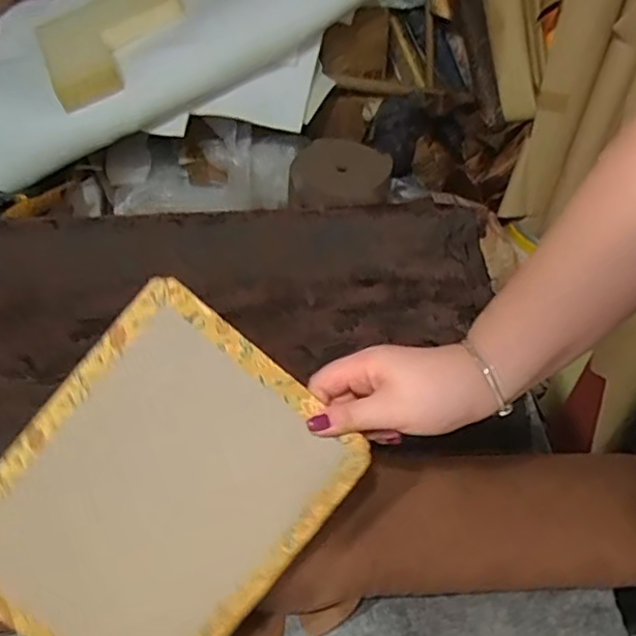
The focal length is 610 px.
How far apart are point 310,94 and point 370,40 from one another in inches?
8.34

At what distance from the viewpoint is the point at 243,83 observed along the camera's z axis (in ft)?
4.898

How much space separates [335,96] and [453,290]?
92.5 cm

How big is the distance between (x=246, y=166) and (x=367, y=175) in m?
0.339

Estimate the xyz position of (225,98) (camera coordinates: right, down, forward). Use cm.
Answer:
(-22.3, -52.7, 151.4)

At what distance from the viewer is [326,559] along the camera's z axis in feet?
1.687

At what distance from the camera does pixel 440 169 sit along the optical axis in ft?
5.579

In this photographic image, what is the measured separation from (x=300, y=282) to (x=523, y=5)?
1256 mm

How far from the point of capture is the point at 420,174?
170.7 cm

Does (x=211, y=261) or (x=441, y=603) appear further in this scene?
(x=211, y=261)

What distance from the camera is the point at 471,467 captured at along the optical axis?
57.8 cm

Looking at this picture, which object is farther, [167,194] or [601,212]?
[167,194]

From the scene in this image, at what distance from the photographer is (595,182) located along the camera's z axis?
1.367 ft

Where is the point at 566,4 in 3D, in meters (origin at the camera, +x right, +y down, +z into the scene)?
(0.513, -0.645, 1.297)

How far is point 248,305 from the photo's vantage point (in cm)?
85.7

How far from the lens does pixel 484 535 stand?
0.534 meters

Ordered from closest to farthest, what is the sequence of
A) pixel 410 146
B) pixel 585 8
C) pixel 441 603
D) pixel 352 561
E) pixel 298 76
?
pixel 352 561, pixel 441 603, pixel 585 8, pixel 298 76, pixel 410 146

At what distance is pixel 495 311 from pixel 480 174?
50.26 inches

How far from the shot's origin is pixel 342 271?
0.886m

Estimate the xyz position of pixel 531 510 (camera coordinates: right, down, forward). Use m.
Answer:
(0.194, 0.175, 0.547)

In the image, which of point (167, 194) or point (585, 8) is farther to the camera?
point (167, 194)

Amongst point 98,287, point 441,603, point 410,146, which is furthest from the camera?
point 410,146

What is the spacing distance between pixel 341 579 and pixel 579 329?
0.289m
